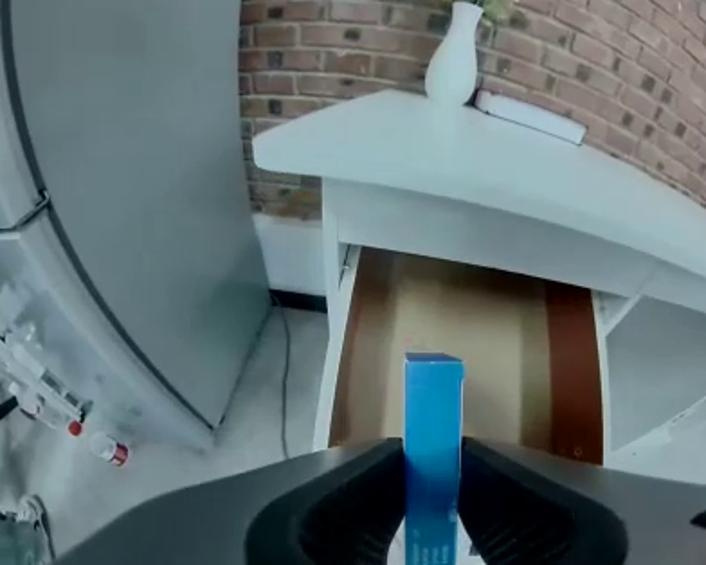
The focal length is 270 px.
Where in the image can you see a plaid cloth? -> I can't answer that: there isn't a plaid cloth in the photo.
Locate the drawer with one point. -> [483, 346]
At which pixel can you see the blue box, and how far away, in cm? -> [434, 463], 8.6 cm
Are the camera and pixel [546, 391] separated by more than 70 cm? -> No
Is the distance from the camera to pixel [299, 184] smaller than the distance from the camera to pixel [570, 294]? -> No
